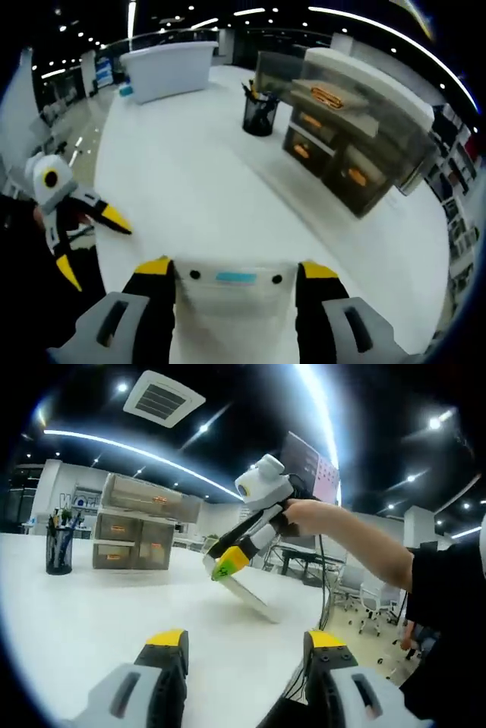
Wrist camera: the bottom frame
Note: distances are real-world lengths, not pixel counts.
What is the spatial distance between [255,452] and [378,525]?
3884mm

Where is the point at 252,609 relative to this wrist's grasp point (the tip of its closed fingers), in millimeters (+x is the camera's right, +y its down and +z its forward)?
(14, 50, 169)

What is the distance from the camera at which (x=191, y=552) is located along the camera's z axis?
1.106 m

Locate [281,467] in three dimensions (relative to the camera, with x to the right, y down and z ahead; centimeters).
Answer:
(5.2, -13.0, 20.5)

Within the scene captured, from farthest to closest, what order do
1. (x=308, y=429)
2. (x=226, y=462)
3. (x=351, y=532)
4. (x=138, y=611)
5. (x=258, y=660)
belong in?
(x=226, y=462) → (x=308, y=429) → (x=351, y=532) → (x=138, y=611) → (x=258, y=660)

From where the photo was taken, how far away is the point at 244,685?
0.347 feet

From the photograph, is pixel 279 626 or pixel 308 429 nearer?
pixel 279 626

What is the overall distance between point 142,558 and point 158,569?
59 millimetres

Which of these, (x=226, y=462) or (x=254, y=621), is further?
(x=226, y=462)

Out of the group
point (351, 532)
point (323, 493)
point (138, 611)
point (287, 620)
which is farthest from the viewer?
point (323, 493)

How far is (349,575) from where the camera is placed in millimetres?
3541

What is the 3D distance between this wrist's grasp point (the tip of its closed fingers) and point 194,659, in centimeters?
6.9

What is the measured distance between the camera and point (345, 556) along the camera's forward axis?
3.989 metres

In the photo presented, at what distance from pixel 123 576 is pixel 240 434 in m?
3.024

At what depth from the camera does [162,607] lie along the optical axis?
0.706ft

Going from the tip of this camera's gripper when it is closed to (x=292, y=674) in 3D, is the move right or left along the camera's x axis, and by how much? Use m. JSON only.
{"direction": "right", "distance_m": 0.050}

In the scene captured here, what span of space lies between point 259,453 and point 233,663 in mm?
3544

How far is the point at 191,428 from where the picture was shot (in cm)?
208.3

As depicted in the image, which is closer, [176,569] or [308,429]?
[176,569]

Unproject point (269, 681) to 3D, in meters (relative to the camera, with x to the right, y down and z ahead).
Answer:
(0.022, 0.115, 0.114)

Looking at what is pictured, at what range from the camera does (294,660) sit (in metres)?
0.149

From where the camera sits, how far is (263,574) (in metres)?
0.740

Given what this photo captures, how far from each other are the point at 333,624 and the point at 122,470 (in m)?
6.418

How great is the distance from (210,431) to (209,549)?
3054mm

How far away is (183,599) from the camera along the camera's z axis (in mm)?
270

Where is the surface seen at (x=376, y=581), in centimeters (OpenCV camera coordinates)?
(349.3, 66.7, 322.3)

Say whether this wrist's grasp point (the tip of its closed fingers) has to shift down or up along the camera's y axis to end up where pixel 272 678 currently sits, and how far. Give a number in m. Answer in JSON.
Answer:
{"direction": "down", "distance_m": 0.065}
